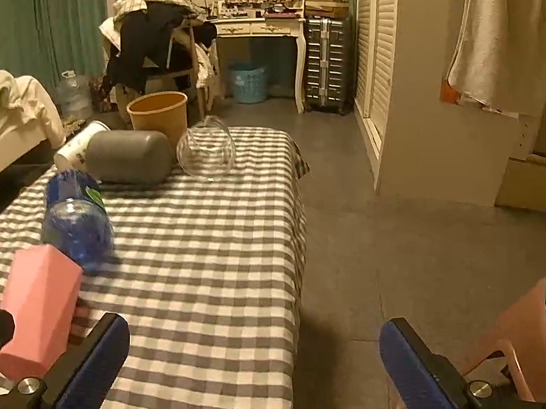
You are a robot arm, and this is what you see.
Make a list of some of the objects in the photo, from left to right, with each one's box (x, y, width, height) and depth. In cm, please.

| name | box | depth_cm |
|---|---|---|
| blue plastic bottle | [41, 170, 72, 103] | 26.3 |
| white paper cup | [54, 121, 56, 50] | 39.9 |
| gray cylinder | [85, 130, 89, 55] | 37.6 |
| orange bucket | [127, 91, 61, 60] | 41.0 |
| clear plastic jar | [176, 115, 60, 65] | 48.5 |
| silver suitcase | [303, 18, 51, 95] | 213.0 |

